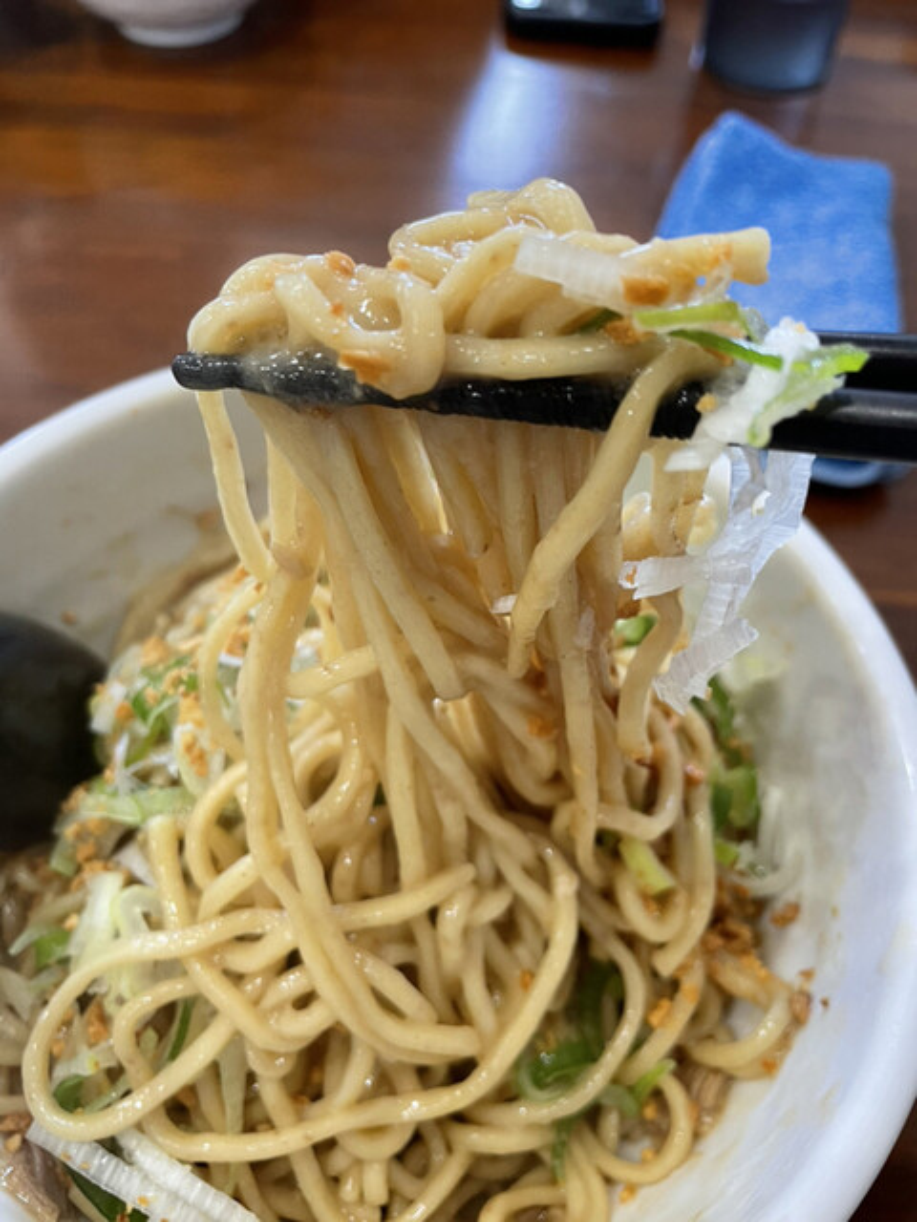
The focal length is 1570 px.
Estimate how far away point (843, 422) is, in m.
0.234
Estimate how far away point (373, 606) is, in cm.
28.1
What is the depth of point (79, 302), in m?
0.488
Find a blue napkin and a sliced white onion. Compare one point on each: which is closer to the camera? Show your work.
Blue napkin: at (803, 237), depth ≈ 50.9 cm
Sliced white onion: at (726, 568), depth ≈ 25.6 cm
Comparison: 25.6 < 50.9
Closer: sliced white onion
